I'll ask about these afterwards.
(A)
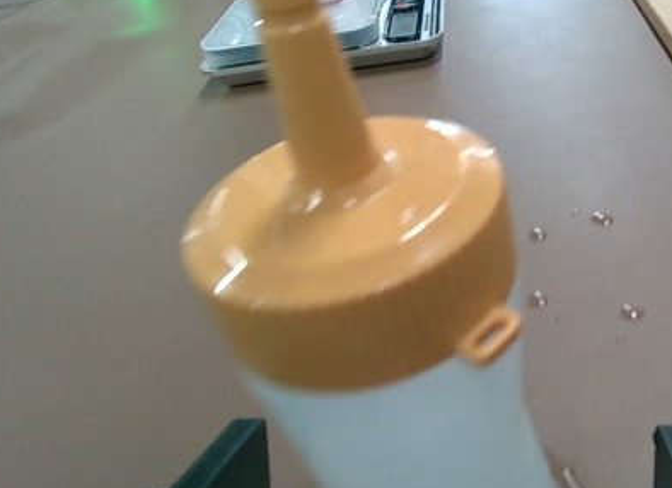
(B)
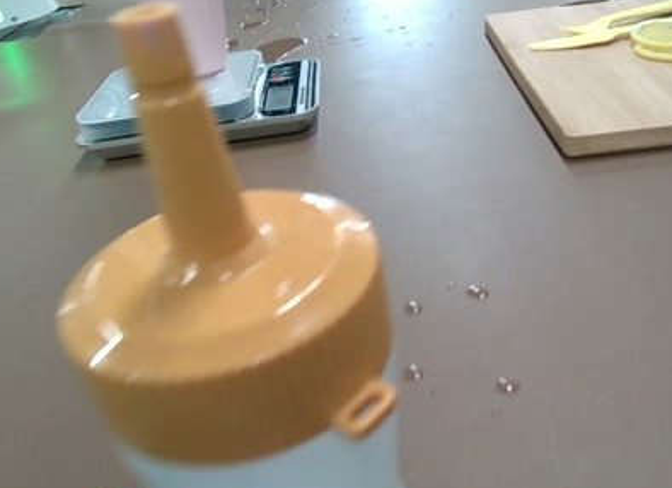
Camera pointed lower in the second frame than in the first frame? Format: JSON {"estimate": "no"}
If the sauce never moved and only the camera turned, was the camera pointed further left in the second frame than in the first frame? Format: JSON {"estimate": "no"}
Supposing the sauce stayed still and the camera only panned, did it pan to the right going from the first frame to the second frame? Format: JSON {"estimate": "yes"}
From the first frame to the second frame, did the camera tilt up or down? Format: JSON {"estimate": "up"}
